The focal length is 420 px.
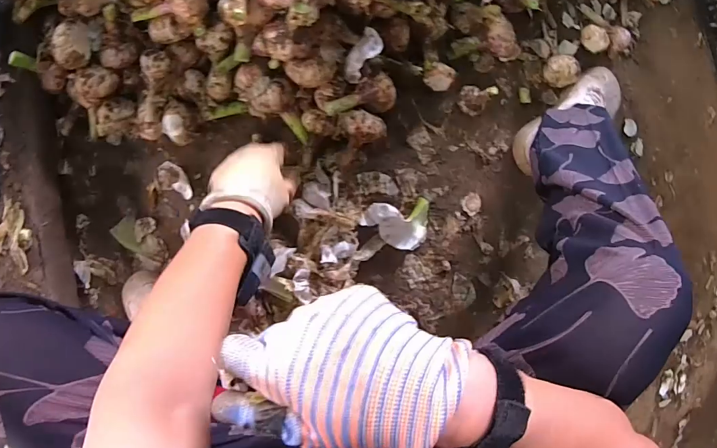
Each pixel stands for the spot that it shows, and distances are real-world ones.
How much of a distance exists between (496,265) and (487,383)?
444mm

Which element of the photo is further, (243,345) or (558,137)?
(558,137)

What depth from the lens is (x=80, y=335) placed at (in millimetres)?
296

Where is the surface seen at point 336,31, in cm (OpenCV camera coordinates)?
(-2.4, -22.6, 45.3)

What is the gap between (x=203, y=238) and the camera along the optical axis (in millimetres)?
330

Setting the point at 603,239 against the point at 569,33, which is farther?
the point at 569,33

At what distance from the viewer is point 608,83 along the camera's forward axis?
543 mm

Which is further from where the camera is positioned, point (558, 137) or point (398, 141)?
point (398, 141)

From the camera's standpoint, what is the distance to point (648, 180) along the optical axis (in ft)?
2.13

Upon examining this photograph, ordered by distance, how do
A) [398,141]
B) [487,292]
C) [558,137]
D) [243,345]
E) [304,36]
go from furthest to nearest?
1. [487,292]
2. [398,141]
3. [558,137]
4. [304,36]
5. [243,345]

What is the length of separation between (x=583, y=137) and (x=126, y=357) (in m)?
0.53

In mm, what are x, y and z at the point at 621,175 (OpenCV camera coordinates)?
(265, -47, 354)

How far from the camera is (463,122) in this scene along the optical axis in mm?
570

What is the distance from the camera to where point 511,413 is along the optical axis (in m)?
0.18

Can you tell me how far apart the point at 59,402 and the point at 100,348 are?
0.07m

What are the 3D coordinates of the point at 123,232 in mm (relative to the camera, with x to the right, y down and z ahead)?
(-336, 13, 530)

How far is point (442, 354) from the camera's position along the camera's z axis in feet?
0.65

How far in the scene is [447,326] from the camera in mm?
618

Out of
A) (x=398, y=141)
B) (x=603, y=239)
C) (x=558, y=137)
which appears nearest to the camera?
(x=603, y=239)

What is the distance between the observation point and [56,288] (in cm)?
45.6

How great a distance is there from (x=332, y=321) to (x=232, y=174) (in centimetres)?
24.1

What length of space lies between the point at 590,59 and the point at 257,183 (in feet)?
1.98

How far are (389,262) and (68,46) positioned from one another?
51.1 centimetres
